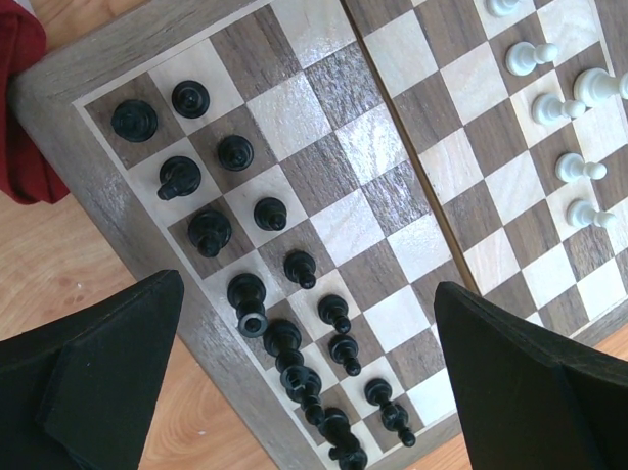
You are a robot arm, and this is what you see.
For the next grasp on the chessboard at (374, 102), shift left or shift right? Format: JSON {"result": "right"}
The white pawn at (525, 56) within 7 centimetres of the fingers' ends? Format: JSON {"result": false}
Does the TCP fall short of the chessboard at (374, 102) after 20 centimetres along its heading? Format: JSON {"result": false}
